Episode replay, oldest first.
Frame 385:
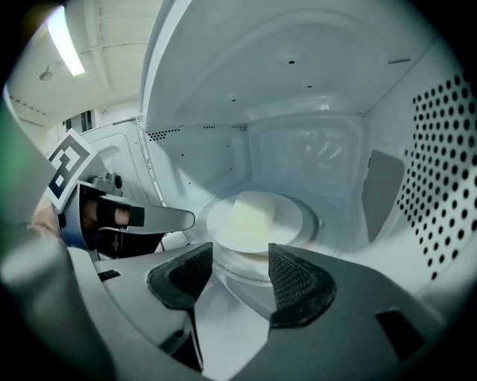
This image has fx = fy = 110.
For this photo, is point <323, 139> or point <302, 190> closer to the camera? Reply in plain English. Closer: point <323, 139>
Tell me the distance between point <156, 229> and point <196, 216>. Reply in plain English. approx 12.1 centimeters
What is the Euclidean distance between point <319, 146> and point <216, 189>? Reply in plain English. I get 25.6 centimeters.
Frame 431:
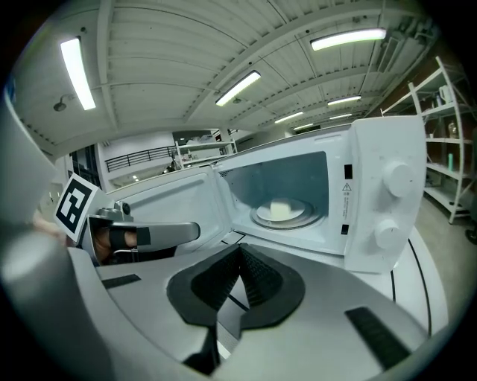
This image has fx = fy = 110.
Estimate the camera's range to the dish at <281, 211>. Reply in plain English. I'd say 31.1 centimeters.
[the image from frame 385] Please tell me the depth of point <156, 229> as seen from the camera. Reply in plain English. Looks like 9.4 centimeters.
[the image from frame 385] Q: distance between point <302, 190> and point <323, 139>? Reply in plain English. Looks like 12.3 centimeters.
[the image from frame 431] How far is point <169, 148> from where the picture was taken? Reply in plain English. 320.5 centimeters, roughly.
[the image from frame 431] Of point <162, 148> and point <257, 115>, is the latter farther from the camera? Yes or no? Yes.
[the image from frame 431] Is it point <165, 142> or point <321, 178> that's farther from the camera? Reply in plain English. I'd go with point <165, 142>.
